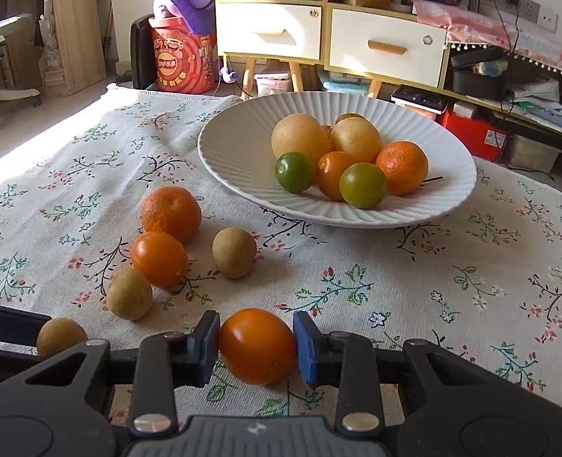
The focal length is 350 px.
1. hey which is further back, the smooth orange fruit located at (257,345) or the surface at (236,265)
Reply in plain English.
It's the surface at (236,265).
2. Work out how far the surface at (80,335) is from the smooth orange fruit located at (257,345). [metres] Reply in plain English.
Approximately 0.086 m.
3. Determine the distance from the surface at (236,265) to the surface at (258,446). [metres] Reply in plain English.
approx 0.143 m
